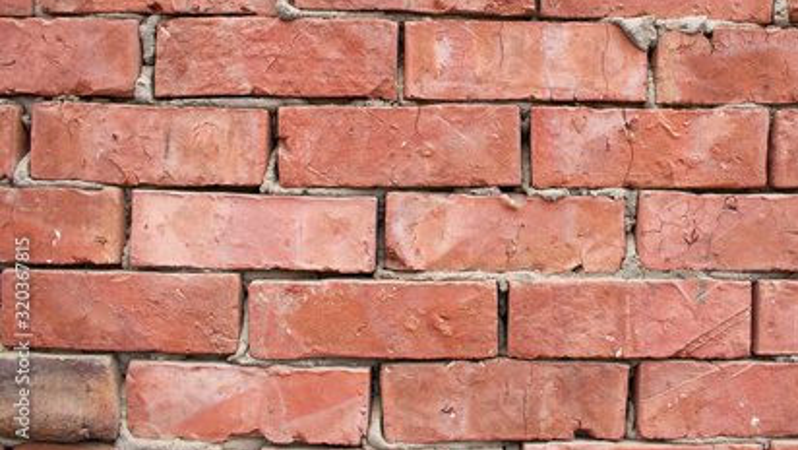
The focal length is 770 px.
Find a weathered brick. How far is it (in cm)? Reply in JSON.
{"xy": [502, 400], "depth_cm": 69.1}
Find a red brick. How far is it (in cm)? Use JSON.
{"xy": [372, 319], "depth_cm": 68.4}
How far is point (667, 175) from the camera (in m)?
0.696
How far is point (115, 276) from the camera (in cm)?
69.0
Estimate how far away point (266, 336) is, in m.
0.686
